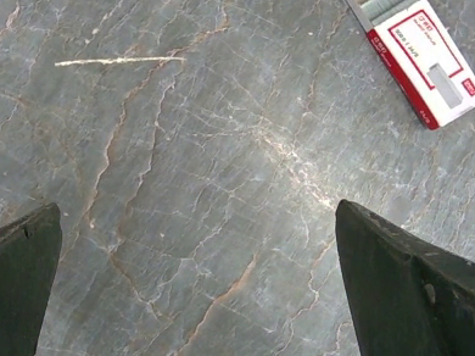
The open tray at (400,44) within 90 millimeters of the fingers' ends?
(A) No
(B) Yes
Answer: A
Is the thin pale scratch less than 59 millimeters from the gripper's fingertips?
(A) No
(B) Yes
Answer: A
